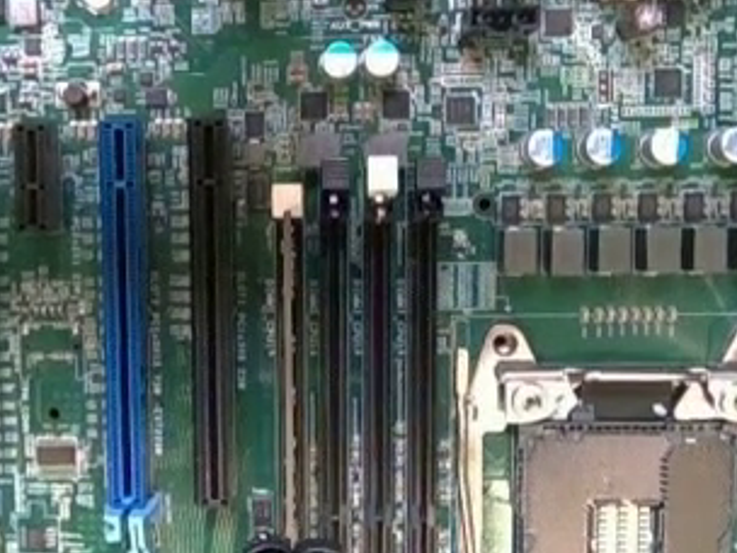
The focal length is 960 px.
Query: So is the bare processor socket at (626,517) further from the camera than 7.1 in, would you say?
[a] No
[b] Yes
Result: [b]
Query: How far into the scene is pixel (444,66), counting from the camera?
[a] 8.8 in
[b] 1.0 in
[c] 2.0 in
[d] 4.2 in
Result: [a]
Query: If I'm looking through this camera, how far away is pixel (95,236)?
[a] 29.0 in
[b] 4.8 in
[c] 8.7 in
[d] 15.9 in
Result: [c]
